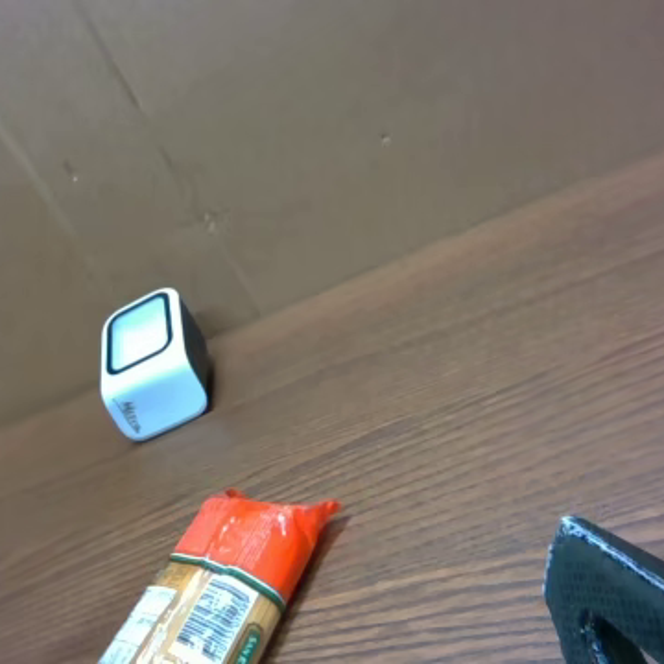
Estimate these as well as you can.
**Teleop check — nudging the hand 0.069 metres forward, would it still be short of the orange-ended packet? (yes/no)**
Yes.

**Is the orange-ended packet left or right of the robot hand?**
Left.

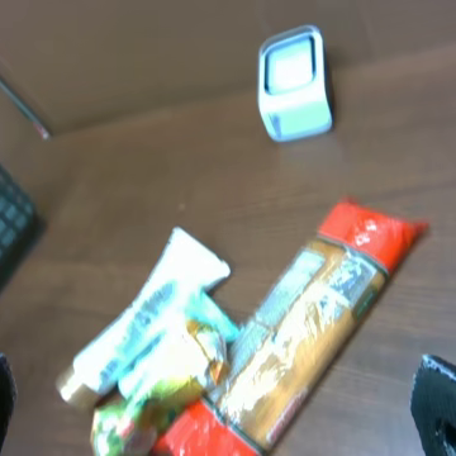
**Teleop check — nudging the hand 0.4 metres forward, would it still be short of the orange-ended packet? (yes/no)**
No.

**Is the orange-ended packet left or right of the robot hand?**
Right.

